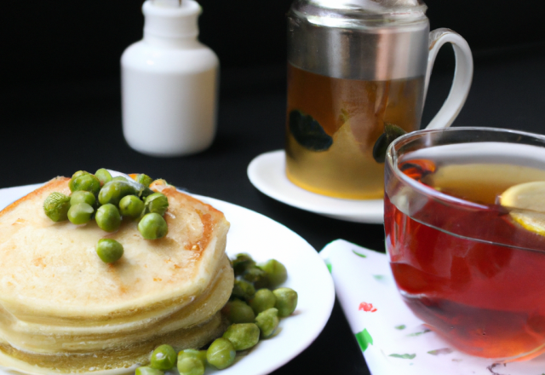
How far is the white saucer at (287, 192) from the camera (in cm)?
61.2
